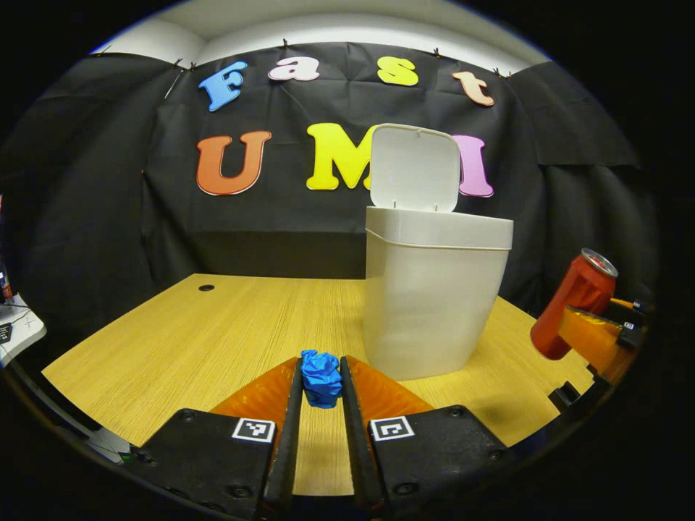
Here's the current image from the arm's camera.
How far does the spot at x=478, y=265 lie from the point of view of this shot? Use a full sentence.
The estimated depth of the spot at x=478, y=265 from the camera is 0.242 metres.
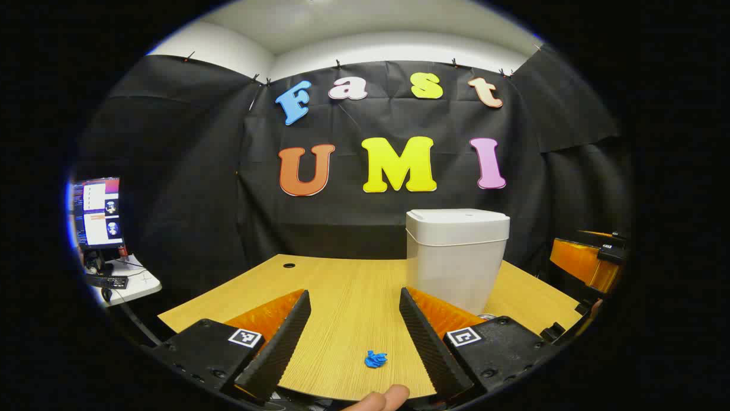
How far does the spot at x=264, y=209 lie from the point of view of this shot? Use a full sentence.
The estimated depth of the spot at x=264, y=209 from the camera is 0.858 metres.
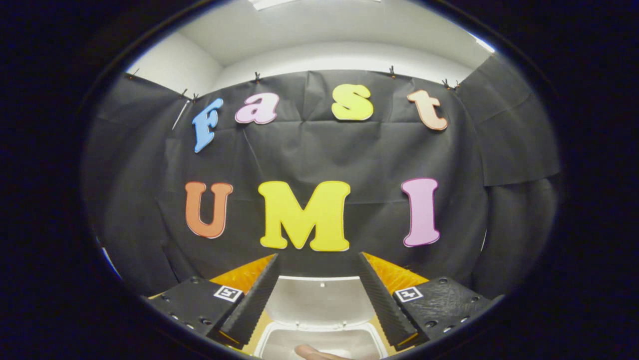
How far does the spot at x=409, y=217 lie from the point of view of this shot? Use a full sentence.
The estimated depth of the spot at x=409, y=217 from the camera is 0.528 metres.
